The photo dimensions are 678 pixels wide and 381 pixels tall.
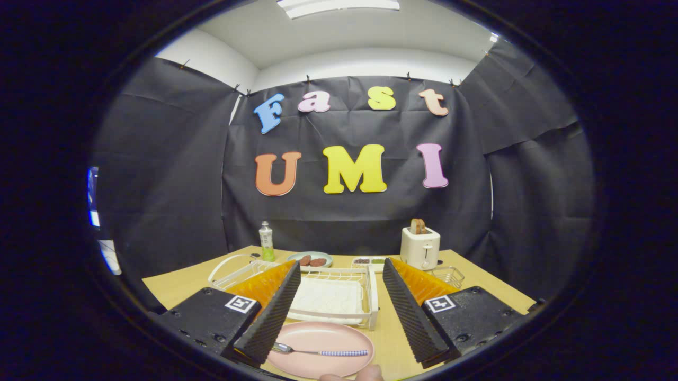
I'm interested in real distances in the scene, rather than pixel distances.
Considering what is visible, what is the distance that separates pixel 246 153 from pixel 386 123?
3.089 ft

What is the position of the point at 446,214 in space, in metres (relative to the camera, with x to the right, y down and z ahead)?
(0.600, 0.131, 0.868)

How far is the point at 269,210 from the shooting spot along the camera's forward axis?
94.0 cm

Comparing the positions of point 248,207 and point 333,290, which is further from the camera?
point 248,207

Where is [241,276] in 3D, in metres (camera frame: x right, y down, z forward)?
(-0.354, 0.322, 0.442)

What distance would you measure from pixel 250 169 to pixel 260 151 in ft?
0.49

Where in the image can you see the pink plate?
[318, 335]

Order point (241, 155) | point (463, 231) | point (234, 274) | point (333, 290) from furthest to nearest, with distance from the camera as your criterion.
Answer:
point (241, 155), point (463, 231), point (333, 290), point (234, 274)

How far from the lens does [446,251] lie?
75.5 centimetres

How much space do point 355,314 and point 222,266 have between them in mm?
559

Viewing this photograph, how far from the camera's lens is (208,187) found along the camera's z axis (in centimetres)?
80.5

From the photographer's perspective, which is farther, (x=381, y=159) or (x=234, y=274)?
(x=381, y=159)

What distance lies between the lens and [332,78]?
3.310ft

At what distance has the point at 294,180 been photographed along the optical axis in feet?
3.12

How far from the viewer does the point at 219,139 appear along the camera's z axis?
87.3 cm

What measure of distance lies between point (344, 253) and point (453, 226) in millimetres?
672

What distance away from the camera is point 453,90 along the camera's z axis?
0.88 metres

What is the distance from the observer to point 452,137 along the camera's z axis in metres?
0.88
